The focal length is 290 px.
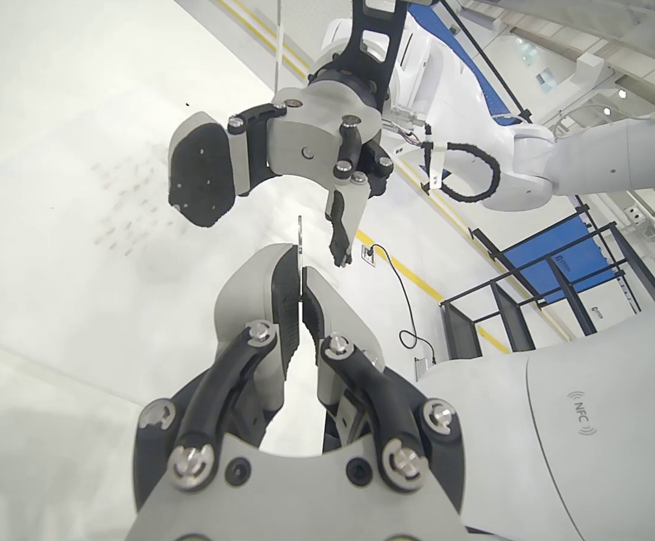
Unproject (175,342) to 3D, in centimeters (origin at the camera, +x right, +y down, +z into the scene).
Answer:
(-11.6, 5.5, 20.9)

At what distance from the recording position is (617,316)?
14.484 feet

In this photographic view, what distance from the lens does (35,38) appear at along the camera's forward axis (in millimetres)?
232

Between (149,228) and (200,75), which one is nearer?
(149,228)

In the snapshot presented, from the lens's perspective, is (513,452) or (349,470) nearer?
(349,470)

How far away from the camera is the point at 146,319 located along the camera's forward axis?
0.660 ft

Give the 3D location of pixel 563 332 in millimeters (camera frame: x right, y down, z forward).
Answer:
(4334, 1138, 5385)

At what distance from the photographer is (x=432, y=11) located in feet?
7.87

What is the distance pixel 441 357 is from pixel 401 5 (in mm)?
2188

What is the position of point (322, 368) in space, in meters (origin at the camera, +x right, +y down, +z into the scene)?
(-0.001, 0.029, 0.085)

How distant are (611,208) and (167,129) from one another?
546.5 cm

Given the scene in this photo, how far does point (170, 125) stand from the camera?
306 millimetres

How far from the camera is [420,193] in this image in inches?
147.15

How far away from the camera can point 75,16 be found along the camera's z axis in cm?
27.7

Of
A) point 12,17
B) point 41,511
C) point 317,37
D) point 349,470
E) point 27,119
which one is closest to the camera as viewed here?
point 349,470

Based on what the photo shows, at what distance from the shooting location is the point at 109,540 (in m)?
0.14

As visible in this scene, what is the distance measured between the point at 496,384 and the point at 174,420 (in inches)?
14.11

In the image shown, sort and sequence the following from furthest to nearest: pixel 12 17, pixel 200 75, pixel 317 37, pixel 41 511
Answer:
pixel 317 37 > pixel 200 75 > pixel 12 17 > pixel 41 511

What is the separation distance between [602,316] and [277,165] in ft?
19.96

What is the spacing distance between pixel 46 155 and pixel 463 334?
8.424 ft

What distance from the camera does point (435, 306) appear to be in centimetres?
241.1

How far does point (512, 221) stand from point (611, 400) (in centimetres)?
496.3

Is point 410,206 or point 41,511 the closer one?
point 41,511
